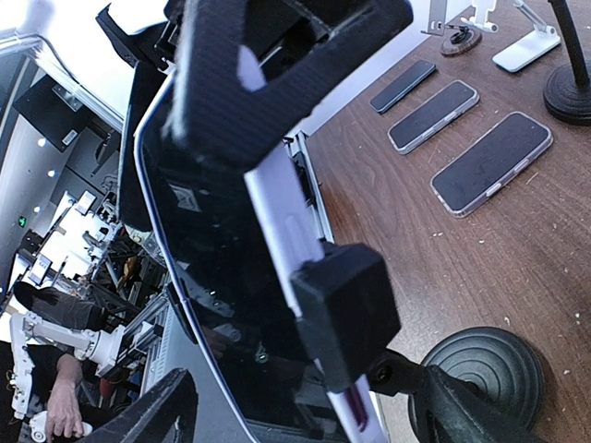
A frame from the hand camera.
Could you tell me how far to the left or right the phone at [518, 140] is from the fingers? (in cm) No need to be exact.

right by 24

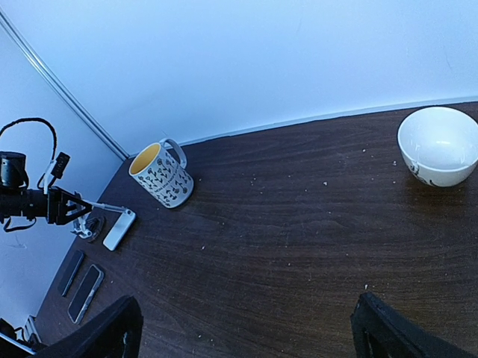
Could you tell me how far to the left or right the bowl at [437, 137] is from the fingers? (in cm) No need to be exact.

right by 27

